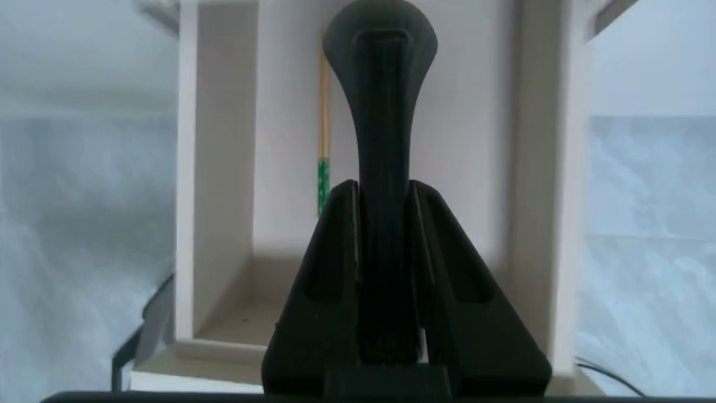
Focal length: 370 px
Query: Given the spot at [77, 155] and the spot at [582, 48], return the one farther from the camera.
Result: the spot at [77, 155]
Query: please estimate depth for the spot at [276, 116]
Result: 474 millimetres
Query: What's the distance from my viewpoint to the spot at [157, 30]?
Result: 315 millimetres
